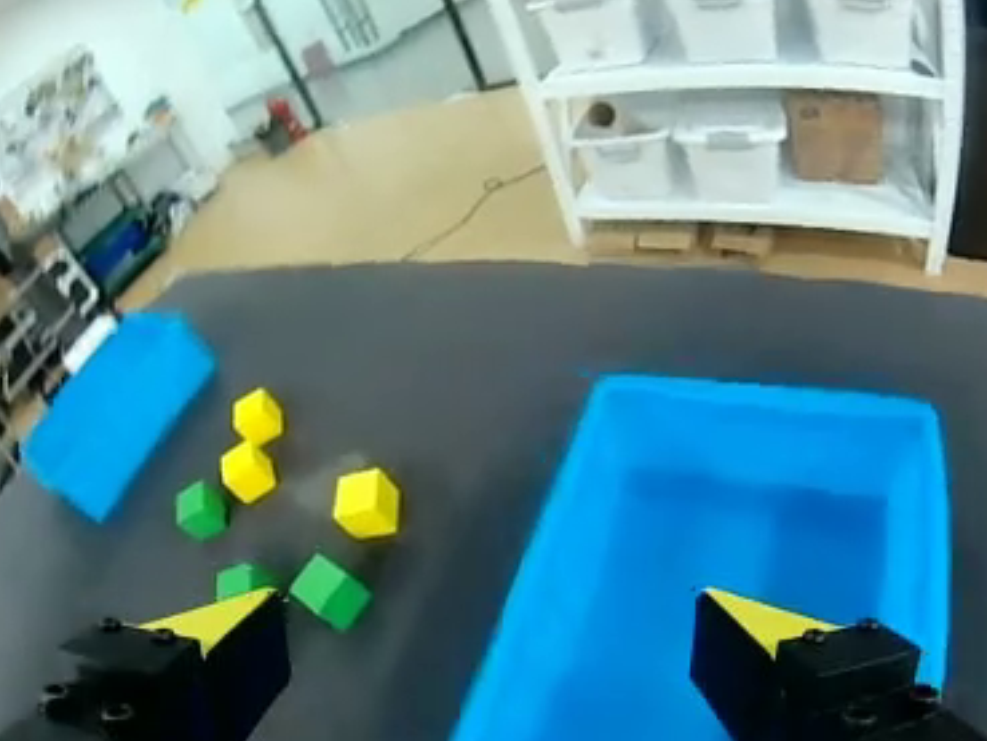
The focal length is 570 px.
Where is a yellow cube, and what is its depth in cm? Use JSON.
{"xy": [370, 501], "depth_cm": 32.9}
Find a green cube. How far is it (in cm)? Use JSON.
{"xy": [327, 592], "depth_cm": 29.5}
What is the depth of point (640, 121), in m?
1.359
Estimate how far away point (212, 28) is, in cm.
334.7
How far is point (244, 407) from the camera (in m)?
0.436
